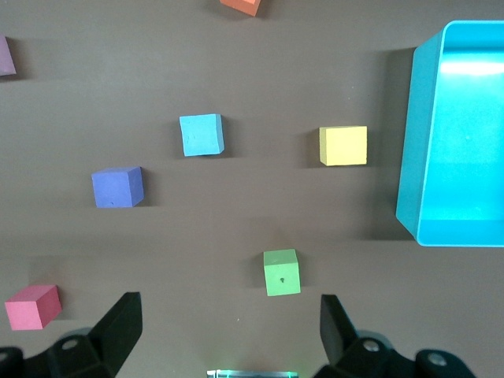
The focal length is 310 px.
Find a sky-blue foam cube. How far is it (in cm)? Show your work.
Pixel: (201, 130)
Opposite edges: (182, 136), (222, 132)
Apparent size = √((222 - 182)² + (136 - 132)²) = 40 px
True size ≈ 6.4 cm
Distance from the camera = focal length × true size / apparent size = 310 × 6.4 / 40 = 49.6 cm
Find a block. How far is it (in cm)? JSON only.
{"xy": [32, 309], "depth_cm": 55.8}
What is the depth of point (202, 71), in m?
0.518
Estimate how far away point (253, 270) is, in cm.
59.8
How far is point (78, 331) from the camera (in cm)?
64.0
